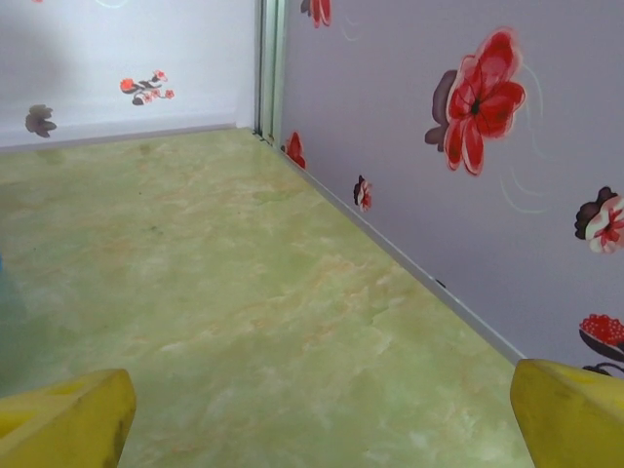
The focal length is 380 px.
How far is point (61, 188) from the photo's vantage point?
1.309 ft

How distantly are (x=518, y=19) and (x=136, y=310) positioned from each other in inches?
14.06

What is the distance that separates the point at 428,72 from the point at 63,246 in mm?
368

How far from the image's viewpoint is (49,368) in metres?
0.235

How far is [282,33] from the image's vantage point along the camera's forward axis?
1.799 feet

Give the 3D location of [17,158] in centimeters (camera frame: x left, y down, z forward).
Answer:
(34.9, -8.9, 44.1)

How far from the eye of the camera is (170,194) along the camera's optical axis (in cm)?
41.3

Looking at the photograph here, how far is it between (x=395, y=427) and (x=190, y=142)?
446 millimetres

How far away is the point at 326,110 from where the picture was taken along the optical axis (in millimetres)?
517

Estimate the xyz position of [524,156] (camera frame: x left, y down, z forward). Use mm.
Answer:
(-168, -63, 302)

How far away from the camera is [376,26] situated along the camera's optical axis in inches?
15.82

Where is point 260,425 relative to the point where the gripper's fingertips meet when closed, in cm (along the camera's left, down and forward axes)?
(3.3, 7.5, 12.7)

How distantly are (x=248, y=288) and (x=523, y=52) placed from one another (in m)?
0.280

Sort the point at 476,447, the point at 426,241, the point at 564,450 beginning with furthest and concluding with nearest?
1. the point at 426,241
2. the point at 476,447
3. the point at 564,450

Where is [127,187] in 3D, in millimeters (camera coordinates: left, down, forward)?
(206, -52, 415)

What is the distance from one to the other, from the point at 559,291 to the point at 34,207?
0.481 meters

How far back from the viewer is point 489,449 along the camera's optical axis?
22.1 centimetres

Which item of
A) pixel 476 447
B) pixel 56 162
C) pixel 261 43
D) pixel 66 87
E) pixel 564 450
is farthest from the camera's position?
pixel 261 43

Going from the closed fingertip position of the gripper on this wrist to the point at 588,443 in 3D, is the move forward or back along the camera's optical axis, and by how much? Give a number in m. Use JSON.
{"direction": "back", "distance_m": 0.025}

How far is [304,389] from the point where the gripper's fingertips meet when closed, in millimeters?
162

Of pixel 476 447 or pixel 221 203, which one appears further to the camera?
pixel 221 203

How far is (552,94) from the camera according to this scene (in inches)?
10.76

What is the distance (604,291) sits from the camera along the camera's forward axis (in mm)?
274

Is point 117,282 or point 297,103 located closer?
point 117,282

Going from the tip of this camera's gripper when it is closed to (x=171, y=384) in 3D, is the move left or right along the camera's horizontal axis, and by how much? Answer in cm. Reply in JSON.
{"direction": "left", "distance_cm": 9.1}

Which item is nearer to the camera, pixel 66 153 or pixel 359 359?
pixel 359 359

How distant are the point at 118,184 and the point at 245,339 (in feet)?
0.854
